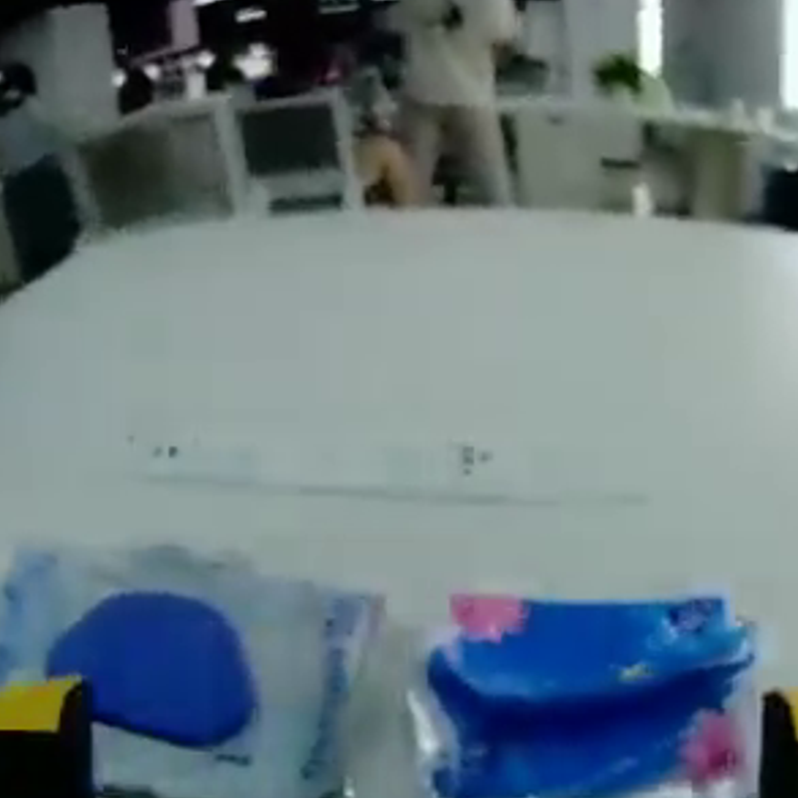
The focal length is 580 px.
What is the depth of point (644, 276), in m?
0.560
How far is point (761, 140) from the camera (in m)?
2.233
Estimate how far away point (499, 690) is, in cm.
18.8
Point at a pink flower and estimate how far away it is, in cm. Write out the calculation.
Position in the image: (486, 616)
Endpoints: (453, 618), (524, 618)
Apparent size = 524 − 453 = 71 px
Real size ≈ 3.1 cm
Distance = focal length × real size ÷ apparent size = 580 × 3.1 ÷ 71 = 25.3 cm
